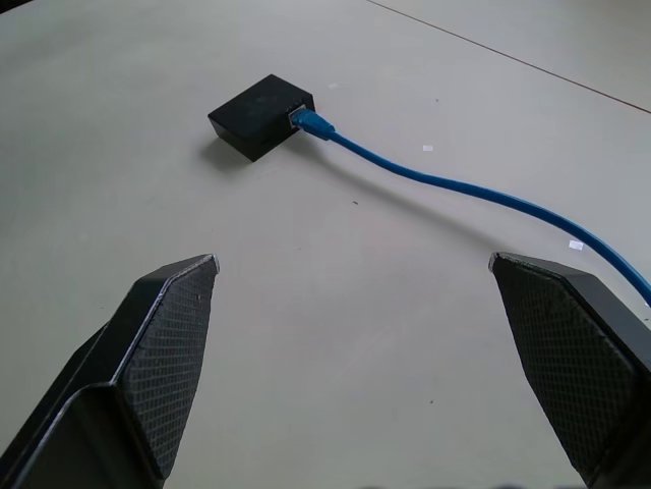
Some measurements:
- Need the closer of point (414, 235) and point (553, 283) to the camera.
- Point (553, 283)
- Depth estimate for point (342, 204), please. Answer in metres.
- 0.225m
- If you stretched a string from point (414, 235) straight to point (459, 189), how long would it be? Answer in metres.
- 0.037m
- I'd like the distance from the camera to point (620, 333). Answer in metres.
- 0.062m
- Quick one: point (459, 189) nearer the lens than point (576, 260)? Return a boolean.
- False
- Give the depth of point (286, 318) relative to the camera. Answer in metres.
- 0.188m
